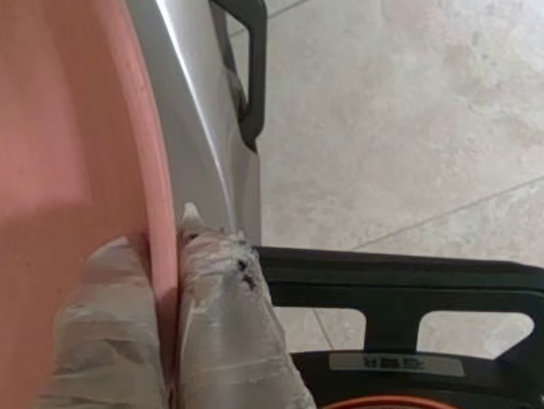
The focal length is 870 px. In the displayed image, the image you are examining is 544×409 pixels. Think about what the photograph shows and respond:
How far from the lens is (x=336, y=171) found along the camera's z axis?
1.148m

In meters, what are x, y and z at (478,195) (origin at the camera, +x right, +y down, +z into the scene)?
(0.249, -0.007, 1.157)

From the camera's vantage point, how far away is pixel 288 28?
1075mm

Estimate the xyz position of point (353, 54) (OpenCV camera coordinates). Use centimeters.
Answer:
(8.9, -17.3, 108.5)

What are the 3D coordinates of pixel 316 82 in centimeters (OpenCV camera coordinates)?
(4.7, -14.4, 110.0)

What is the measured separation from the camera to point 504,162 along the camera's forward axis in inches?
44.83

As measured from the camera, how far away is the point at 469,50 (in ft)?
3.557

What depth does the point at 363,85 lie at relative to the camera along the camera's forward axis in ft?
3.609

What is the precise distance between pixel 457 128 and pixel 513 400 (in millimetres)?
873

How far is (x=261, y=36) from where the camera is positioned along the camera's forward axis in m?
0.884

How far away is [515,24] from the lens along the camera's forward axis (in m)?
1.073

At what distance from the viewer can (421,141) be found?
112.8 cm

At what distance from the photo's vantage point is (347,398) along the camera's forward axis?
10.33 inches
